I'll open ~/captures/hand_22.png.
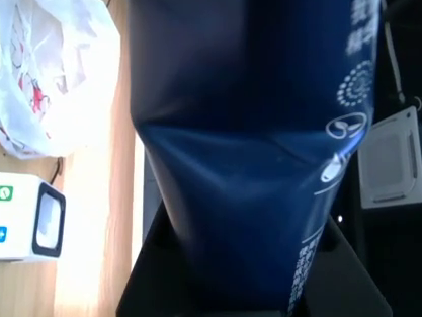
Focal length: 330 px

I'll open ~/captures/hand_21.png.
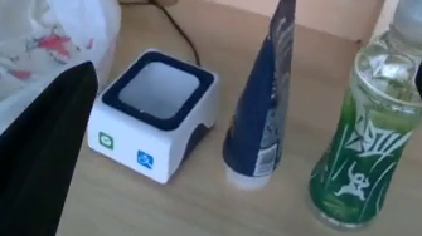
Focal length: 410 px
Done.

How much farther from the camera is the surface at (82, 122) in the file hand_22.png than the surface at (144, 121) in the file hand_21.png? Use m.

0.192 metres

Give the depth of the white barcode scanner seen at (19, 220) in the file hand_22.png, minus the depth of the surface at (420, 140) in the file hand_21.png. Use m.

-0.125 metres

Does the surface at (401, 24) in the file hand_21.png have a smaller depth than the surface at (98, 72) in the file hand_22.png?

Yes

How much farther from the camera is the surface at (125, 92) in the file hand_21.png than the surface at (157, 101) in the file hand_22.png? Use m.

0.347 metres

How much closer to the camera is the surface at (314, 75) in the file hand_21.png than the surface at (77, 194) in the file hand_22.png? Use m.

0.179 metres

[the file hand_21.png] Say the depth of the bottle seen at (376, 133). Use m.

About 0.301 metres

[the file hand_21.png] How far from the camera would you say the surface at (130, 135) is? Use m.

About 0.380 metres

